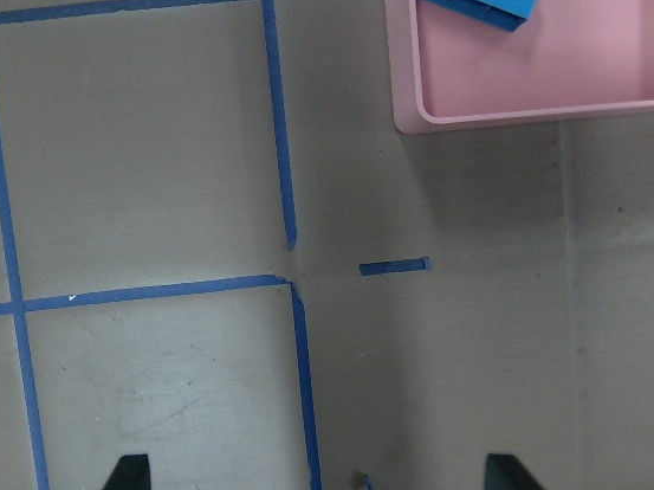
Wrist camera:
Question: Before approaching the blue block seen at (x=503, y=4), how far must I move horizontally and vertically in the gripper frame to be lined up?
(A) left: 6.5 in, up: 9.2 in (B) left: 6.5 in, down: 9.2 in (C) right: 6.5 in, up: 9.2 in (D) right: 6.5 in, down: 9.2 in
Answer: (C)

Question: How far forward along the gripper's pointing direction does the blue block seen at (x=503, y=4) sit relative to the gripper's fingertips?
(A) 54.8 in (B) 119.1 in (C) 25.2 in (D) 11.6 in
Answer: (D)

